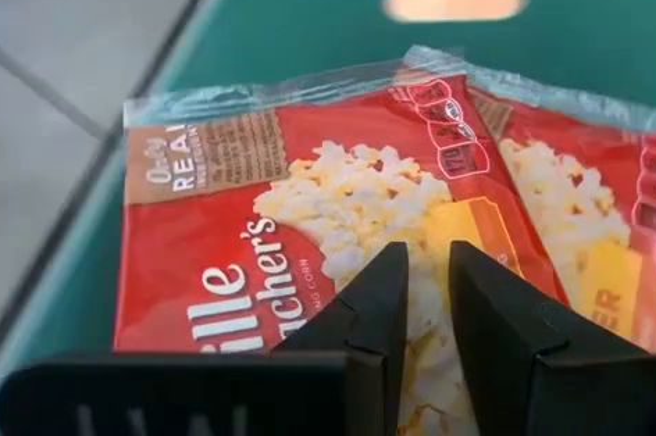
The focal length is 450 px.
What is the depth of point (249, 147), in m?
0.12
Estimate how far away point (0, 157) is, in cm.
156.5
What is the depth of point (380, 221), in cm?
11.0
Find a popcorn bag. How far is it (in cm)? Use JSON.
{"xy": [345, 164], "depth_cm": 11.7}
